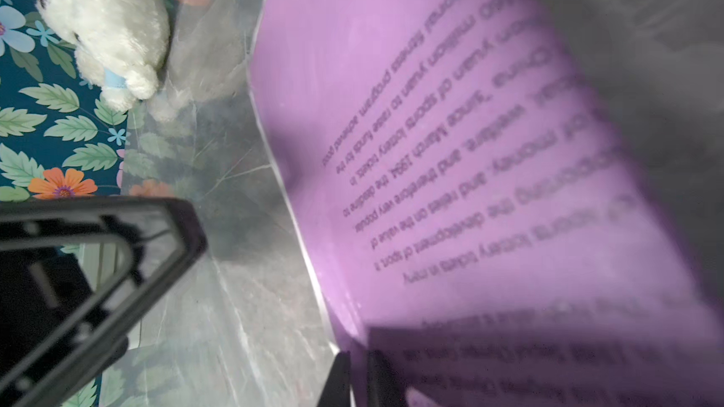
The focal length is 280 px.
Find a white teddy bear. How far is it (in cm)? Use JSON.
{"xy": [105, 25], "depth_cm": 29.3}
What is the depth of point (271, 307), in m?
0.145
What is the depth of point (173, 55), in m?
0.327
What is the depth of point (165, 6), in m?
0.336
